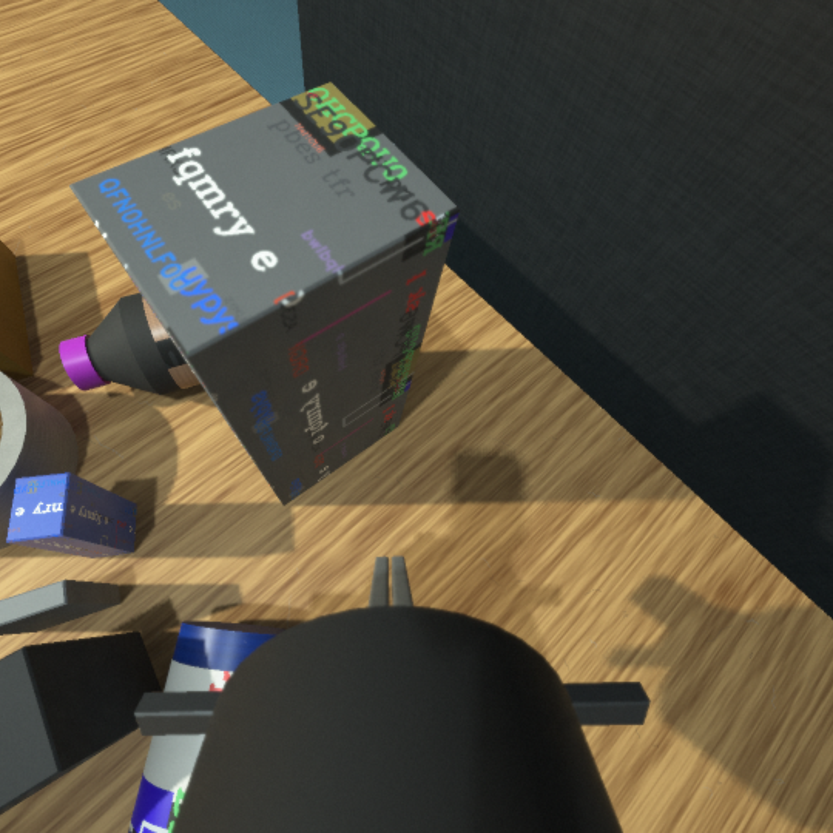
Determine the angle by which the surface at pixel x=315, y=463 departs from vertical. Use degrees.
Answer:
0
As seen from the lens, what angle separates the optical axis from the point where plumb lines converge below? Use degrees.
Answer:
24
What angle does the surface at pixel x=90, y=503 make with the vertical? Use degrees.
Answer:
0
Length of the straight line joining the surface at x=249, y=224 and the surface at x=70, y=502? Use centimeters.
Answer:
15
